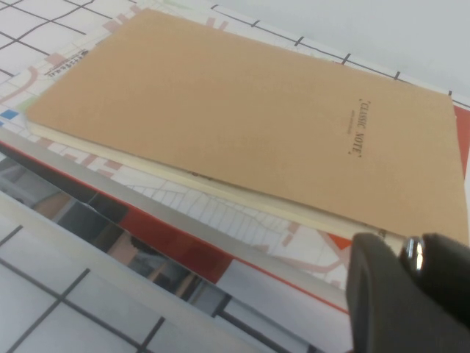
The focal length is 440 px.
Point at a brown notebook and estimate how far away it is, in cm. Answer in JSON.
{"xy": [345, 141], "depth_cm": 22.6}
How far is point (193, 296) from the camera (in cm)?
18.5
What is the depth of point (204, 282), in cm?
18.9
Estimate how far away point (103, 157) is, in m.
0.208
